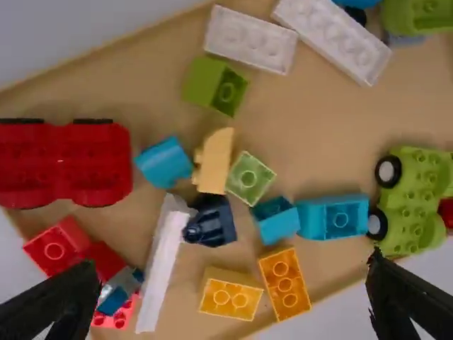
1. Find the true width of the orange block near [284, 282].
A) 3.2 in
B) 1.2 in
C) 2.0 in
B
2. Can you tell me whether the red car near [64, 164] or the yellow-orange block near [231, 294] is closer to the camera?
A) the yellow-orange block
B) the red car
B
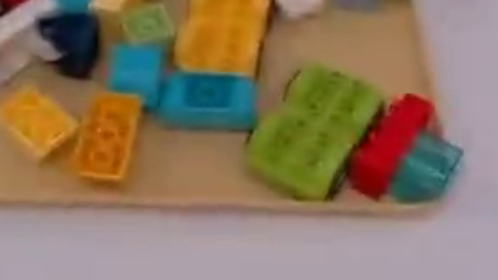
3. Find the true width of the small yellow-orange brick near [36, 121].
A) 2.2 in
B) 3.3 in
C) 0.9 in
D) 1.4 in
D
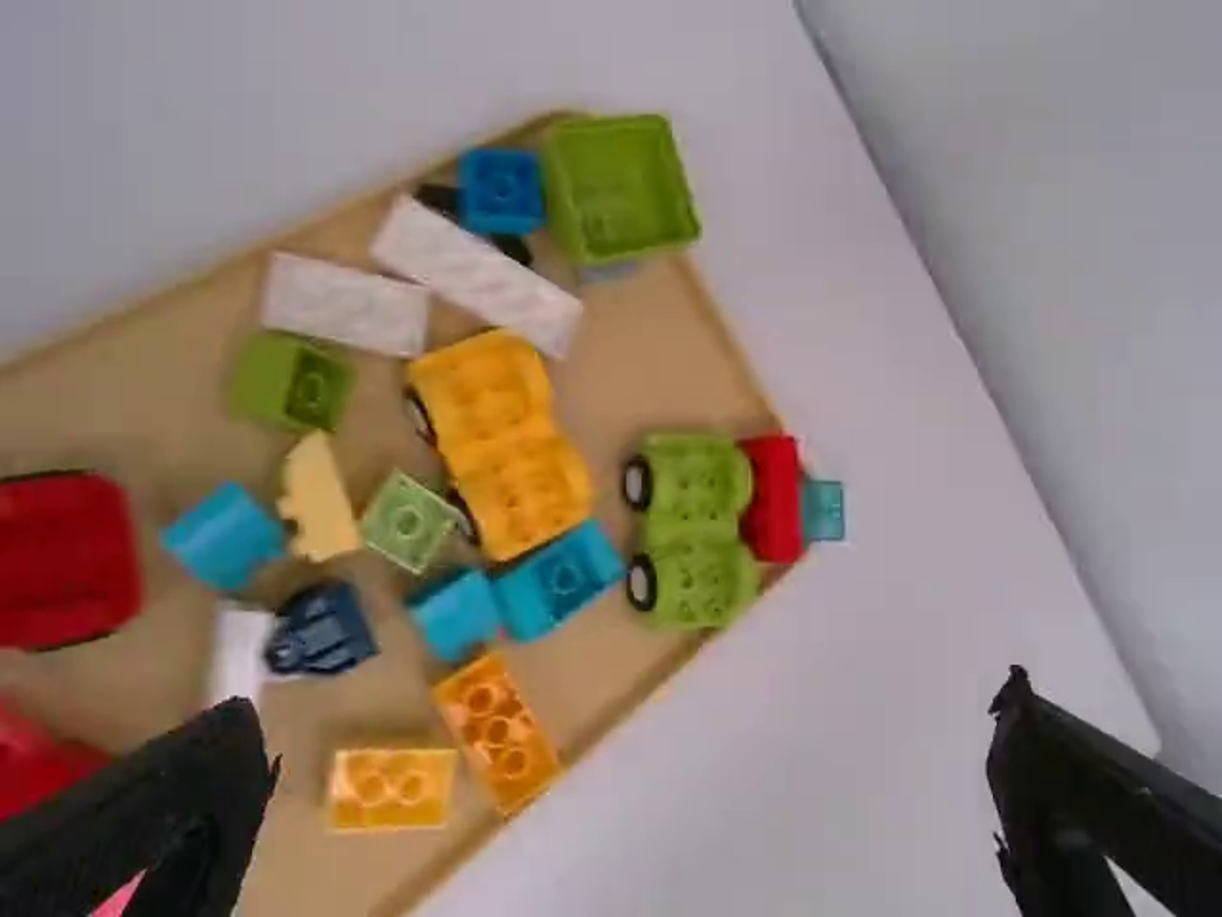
4. Find the true width of the white bars near [474, 276].
A) 0.6 in
B) 1.3 in
B
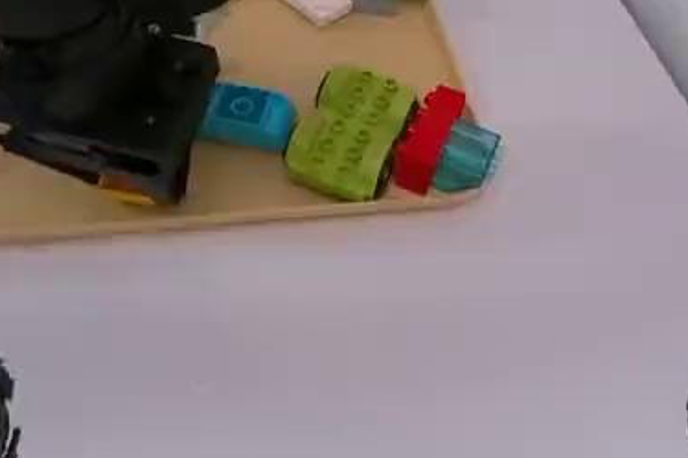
5. Find the true width of the green block near [352, 133].
A) 1.3 in
B) 2.3 in
C) 4.0 in
D) 0.8 in
B
